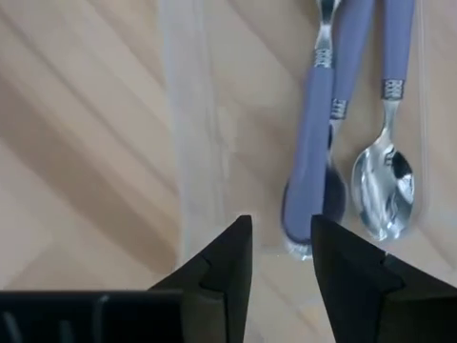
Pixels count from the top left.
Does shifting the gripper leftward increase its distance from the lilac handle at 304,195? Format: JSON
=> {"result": true}
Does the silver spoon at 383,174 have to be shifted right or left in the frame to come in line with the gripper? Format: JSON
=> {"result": "left"}
